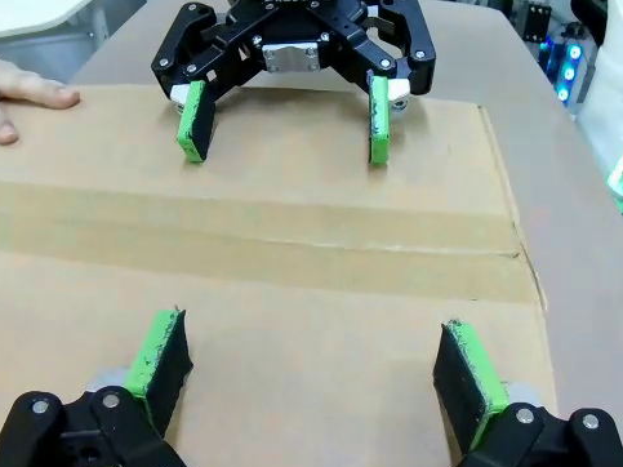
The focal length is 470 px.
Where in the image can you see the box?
(296, 245)

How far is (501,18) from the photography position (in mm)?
645

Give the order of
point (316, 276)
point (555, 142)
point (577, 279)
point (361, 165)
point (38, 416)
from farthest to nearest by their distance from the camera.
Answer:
point (555, 142), point (577, 279), point (361, 165), point (316, 276), point (38, 416)

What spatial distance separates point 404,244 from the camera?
19.2cm

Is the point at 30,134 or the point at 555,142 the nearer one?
the point at 30,134

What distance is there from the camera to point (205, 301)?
16.5 centimetres

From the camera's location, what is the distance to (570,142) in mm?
426

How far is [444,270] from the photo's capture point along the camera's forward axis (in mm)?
177

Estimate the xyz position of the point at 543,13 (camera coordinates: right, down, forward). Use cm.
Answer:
(80.4, -73.6, 134.1)

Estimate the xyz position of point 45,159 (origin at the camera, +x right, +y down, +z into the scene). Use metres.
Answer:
(-0.149, -0.041, 0.231)

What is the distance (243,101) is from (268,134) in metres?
0.040

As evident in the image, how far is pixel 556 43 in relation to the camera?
1.680m

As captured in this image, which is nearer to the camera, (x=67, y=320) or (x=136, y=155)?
(x=67, y=320)

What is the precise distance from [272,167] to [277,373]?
0.112 meters

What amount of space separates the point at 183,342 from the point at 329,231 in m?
0.083

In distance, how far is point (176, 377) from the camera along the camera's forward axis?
13.1cm

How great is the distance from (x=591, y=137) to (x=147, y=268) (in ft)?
2.007

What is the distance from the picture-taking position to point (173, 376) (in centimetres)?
12.9
